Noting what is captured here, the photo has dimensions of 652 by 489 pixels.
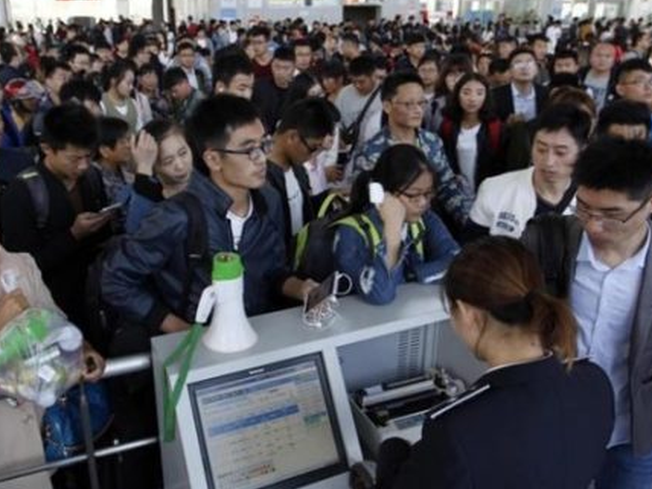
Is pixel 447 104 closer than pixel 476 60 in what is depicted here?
Yes

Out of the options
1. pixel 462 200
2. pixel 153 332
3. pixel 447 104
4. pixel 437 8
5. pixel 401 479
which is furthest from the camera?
pixel 437 8

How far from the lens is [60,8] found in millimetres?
17330

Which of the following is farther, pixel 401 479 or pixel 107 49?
pixel 107 49

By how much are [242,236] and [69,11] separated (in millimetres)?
18684

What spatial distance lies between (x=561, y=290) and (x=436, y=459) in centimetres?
103

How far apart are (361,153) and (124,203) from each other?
1464 mm

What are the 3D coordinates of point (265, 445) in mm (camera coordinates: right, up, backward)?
(-161, -521, -1560)

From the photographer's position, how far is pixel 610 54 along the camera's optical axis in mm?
5751

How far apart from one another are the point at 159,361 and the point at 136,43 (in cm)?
757

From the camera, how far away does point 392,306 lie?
1828mm

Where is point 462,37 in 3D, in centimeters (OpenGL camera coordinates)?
(258, 405, -1219)

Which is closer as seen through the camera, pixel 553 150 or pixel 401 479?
pixel 401 479

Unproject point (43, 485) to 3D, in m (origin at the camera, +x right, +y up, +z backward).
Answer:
(-0.93, -0.79, -1.87)

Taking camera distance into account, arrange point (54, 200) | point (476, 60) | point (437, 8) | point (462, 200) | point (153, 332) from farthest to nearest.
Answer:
1. point (437, 8)
2. point (476, 60)
3. point (462, 200)
4. point (54, 200)
5. point (153, 332)

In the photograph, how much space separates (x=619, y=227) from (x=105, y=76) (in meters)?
4.69

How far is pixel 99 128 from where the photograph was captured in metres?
3.08

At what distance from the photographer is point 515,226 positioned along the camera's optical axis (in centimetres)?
254

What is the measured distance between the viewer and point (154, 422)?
6.32 feet

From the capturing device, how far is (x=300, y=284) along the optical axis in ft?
6.77

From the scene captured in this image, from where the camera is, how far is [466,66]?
547cm

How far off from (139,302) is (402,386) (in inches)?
33.9

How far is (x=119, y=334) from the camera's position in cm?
188
